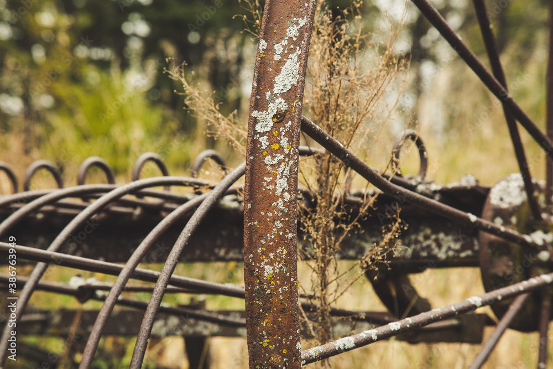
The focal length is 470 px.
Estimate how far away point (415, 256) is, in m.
0.960
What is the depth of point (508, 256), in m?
0.931
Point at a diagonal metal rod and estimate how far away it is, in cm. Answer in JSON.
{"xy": [406, 193], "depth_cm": 67.0}
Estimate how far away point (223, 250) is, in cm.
99.9
